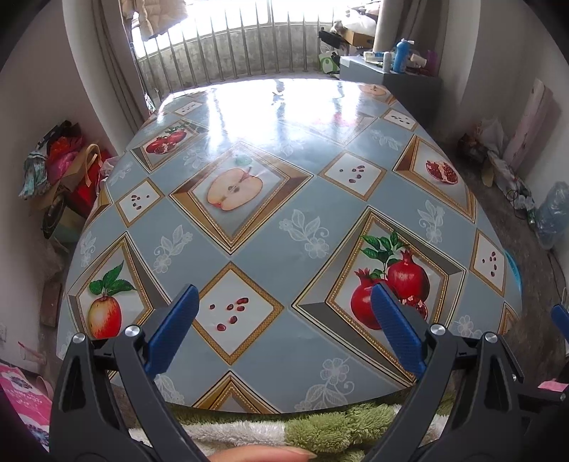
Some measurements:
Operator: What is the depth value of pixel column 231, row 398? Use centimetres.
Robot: 13 cm
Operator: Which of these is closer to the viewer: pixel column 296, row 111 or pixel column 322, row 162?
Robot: Pixel column 322, row 162
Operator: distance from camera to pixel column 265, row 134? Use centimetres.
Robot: 32 cm
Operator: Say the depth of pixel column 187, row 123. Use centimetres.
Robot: 37 cm
